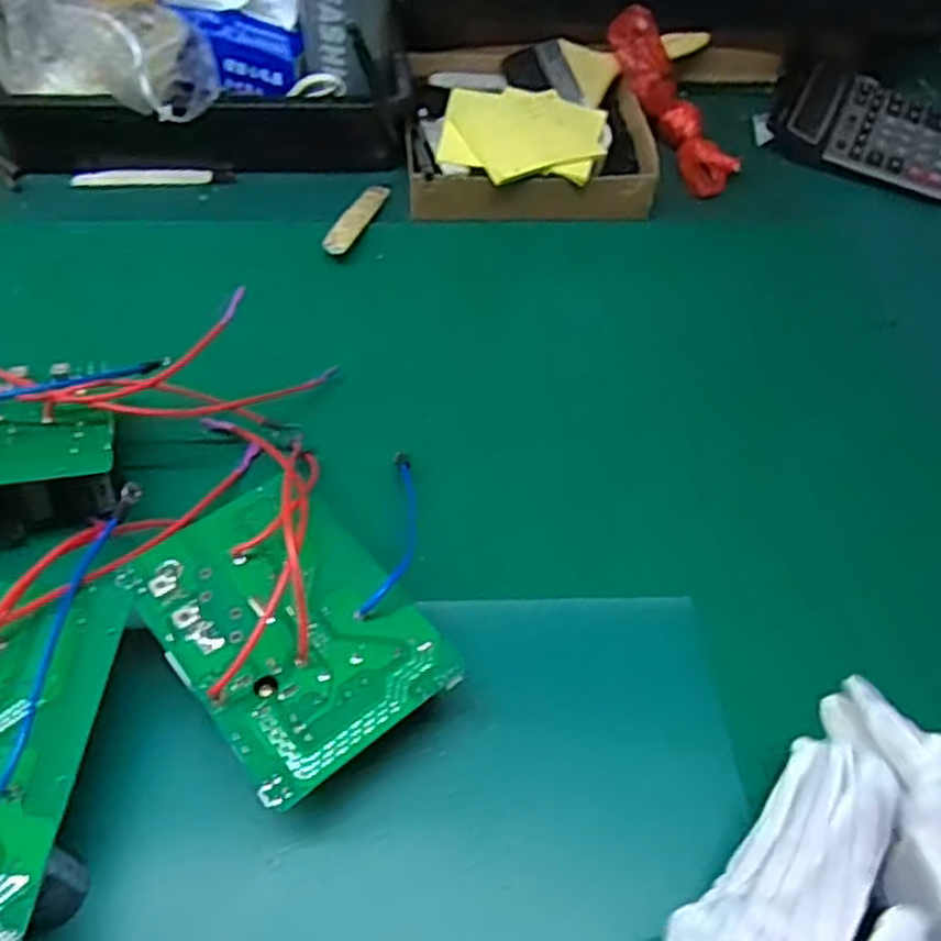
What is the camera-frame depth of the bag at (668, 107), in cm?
78.3
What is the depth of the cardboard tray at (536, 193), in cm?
76.9
